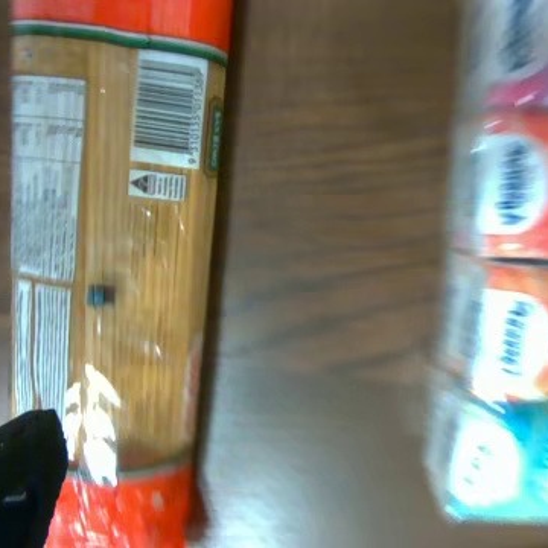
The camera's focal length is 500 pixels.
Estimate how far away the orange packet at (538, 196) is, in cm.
17.6
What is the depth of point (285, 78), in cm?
22.4
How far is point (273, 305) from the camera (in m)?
0.240
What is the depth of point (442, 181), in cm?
23.1
